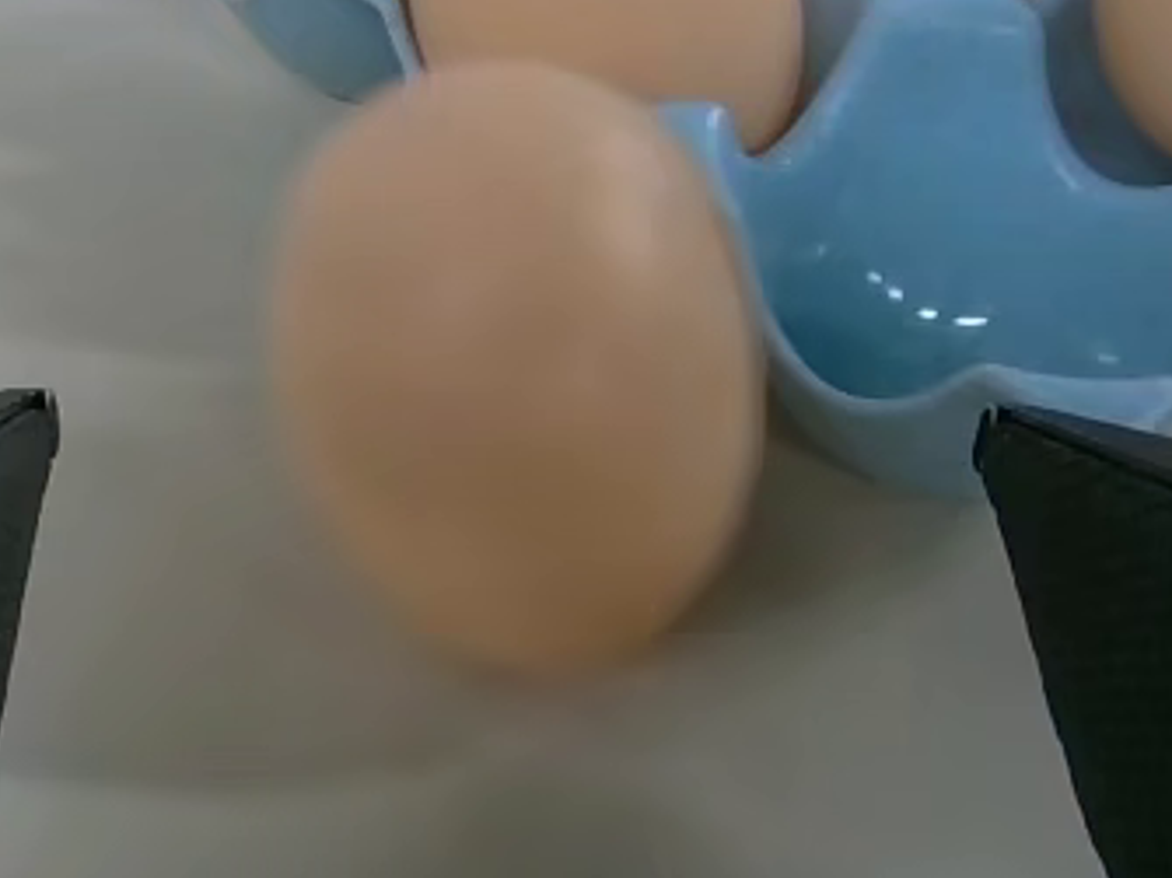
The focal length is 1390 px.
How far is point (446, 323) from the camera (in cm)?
10.6
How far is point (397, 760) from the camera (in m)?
0.112
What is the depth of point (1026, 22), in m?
0.146
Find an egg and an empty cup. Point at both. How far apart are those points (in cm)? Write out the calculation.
Egg: pixel (523, 355), depth: about 10.5 cm
Empty cup: pixel (928, 316), depth: about 15.0 cm
Gap across the image: about 4.8 cm
Depth gap = 15.0 - 10.5 = 4.5 cm
Distance = sqrt(gap across the image^2 + depth gap^2) = sqrt(4.8^2 + 4.5^2) = 6.6 cm
